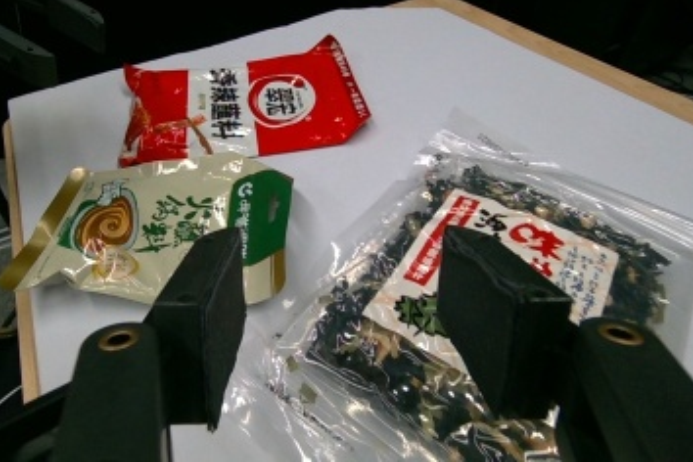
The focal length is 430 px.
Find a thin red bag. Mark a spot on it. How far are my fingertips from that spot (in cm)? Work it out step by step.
Where the fingertips would meet: at (340, 252), depth ≈ 11.2 cm
Thin red bag: at (277, 104), depth ≈ 39.8 cm
Ahead = object depth − fingertip depth = 39.8 − 11.2 = 28.6 cm
Right of the fingertips ≈ -3.7 cm
Down from the fingertips ≈ -12.1 cm
Total distance = √(ahead² + right² + down²) = √(28.6² + (-3.7)² + (-12.1)²) = 31.3 cm
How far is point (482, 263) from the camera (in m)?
0.08
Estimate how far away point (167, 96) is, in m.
0.39
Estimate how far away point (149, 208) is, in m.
0.29
